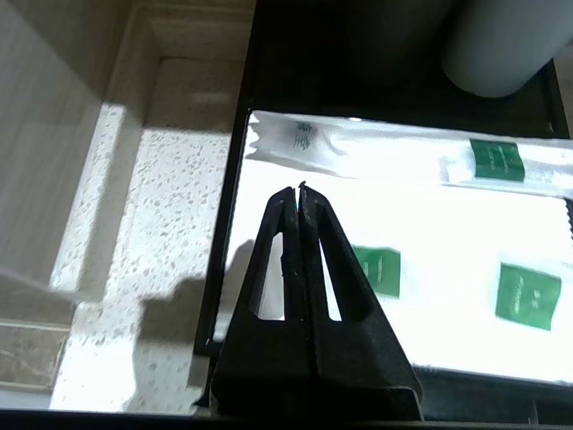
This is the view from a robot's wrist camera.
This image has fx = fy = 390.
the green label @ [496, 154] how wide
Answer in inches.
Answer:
1.1
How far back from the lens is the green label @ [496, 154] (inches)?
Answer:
9.5
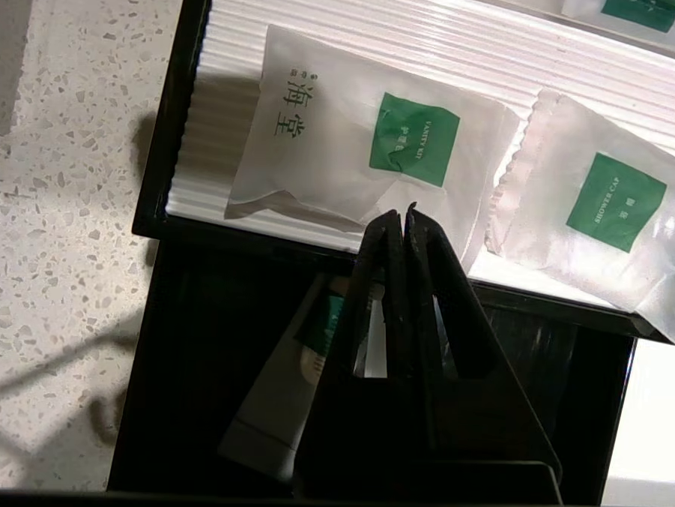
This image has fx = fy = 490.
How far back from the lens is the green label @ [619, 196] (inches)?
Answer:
7.2
